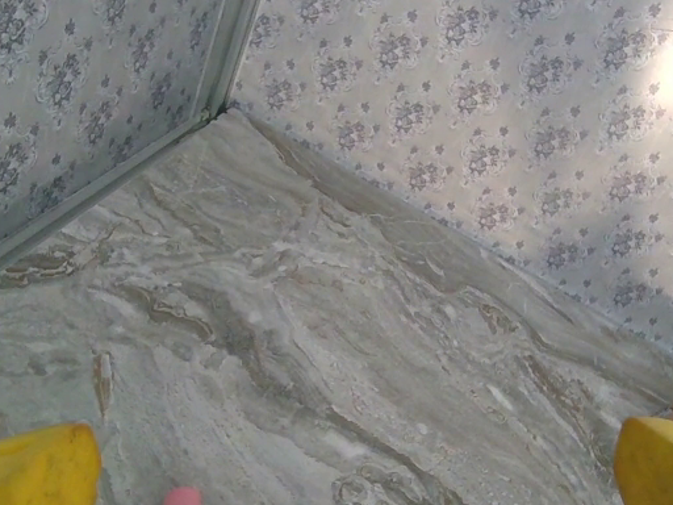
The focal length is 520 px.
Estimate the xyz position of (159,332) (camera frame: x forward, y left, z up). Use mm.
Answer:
(412, 140, -63)

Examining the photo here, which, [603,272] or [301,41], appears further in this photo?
[603,272]

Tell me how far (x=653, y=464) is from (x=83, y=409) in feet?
1.150

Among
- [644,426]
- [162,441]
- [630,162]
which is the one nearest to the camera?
[644,426]

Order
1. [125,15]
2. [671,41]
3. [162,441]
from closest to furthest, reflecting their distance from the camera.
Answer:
[162,441], [125,15], [671,41]

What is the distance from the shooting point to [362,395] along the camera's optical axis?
44.9cm

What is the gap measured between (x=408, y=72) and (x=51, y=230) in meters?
0.454

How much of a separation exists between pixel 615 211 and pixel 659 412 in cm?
26.0

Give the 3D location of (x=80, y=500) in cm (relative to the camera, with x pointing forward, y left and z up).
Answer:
(8.9, 4.4, -4.3)

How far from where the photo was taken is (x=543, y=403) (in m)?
0.541

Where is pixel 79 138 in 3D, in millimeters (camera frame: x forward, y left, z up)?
(505, 250, 111)

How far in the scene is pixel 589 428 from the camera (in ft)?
1.775

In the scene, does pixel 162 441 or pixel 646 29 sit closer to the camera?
pixel 162 441

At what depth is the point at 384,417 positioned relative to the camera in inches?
17.41

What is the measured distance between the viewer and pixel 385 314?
538 mm

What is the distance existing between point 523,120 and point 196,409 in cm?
52.2

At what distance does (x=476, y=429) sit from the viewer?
0.475 metres

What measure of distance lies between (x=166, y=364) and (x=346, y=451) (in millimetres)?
155

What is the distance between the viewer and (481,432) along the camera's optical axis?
475 mm

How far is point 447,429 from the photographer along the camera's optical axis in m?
0.461

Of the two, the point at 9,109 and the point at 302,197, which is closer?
the point at 9,109

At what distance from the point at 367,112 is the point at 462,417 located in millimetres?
419

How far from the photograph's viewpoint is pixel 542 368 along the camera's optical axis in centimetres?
58.2
